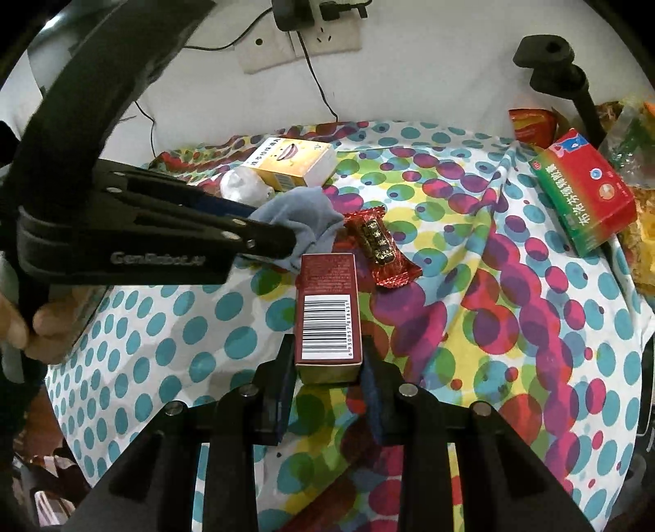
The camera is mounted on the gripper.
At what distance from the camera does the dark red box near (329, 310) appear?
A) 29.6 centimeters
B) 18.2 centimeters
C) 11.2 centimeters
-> C
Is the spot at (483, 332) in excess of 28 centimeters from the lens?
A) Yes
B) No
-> B
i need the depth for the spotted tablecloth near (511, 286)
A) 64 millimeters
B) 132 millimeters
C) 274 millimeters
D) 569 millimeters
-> B
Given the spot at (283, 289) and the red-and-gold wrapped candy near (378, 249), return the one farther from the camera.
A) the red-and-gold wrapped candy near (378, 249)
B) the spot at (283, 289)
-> B
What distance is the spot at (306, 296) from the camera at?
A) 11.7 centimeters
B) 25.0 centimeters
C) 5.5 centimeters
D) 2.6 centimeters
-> A
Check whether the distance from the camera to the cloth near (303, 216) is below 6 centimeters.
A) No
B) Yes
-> A
